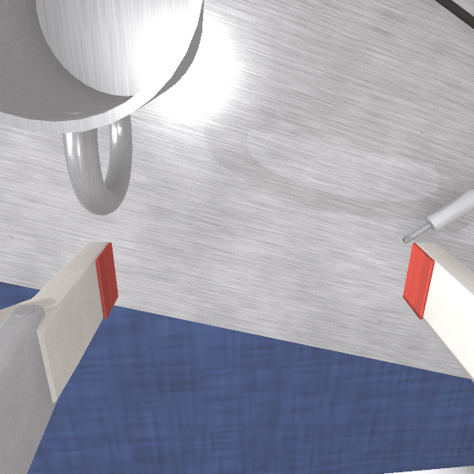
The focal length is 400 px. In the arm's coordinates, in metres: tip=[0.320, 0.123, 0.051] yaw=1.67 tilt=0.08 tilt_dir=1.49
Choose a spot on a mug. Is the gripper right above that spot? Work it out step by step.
Mug: pixel (90, 69)
Where the gripper would land: (239, 199)
Gap right in the image ≈ -0.073 m
Gap up in the image ≈ 0.068 m
Image right, in the arm's axes = (cos(yaw), sin(yaw)) = (cos(1.67), sin(1.67)) = (-0.099, 0.995)
Image up, in the arm's axes = (-sin(yaw), cos(yaw)) = (-0.995, -0.099)
Move = gap right × image right + gap up × image up = -0.073 × (-0.099, 0.995) + 0.068 × (-0.995, -0.099) = (-0.060, -0.079) m
Goal = tip + move = (0.320, 0.123) + (-0.060, -0.079) = (0.260, 0.044) m
Distance to move = √((-0.060)² + (-0.079)²) = 0.099 m
Lined up (within 0.02 m)? 0.099 ≥ 0.02, so no
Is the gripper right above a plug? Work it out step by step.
Plug: pixel (445, 214)
Where the gripper would land: (239, 199)
Gap right in the image ≈ 0.119 m
Gap up in the image ≈ -0.009 m
Image right, in the arm's axes = (cos(yaw), sin(yaw)) = (cos(1.67), sin(1.67)) = (-0.099, 0.995)
Image up, in the arm's axes = (-sin(yaw), cos(yaw)) = (-0.995, -0.099)
Move = gap right × image right + gap up × image up = 0.119 × (-0.099, 0.995) + (-0.009) × (-0.995, -0.099) = (-0.003, 0.119) m
Goal = tip + move = (0.320, 0.123) + (-0.003, 0.119) = (0.317, 0.242) m
Distance to move = √((-0.003)² + 0.119²) = 0.119 m
Lined up (within 0.02 m)? 0.119 ≥ 0.02, so no
